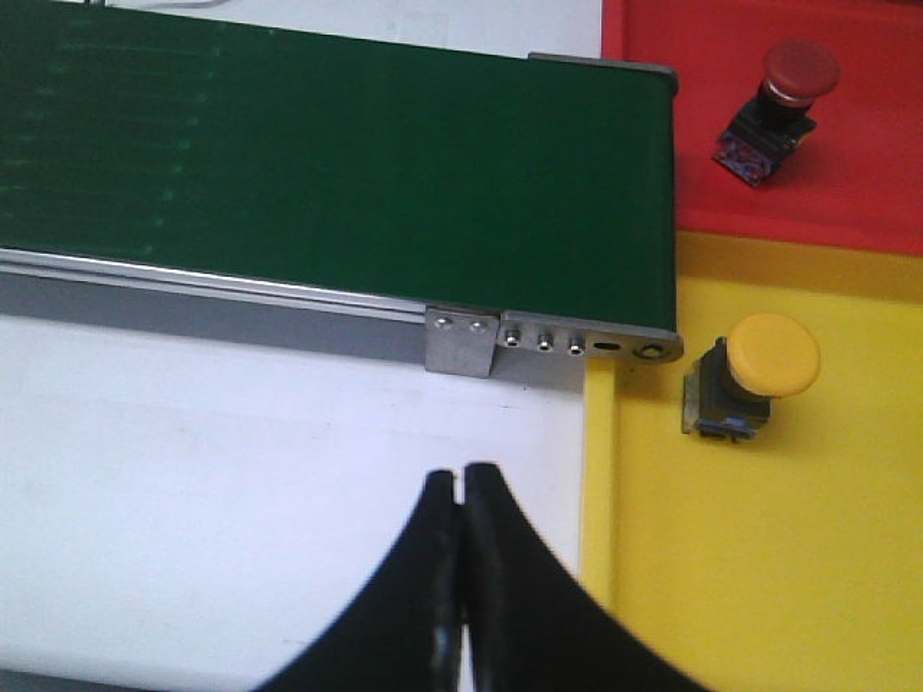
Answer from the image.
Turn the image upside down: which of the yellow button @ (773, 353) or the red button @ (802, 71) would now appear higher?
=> the yellow button
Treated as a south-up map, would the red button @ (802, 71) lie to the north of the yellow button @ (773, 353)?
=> no
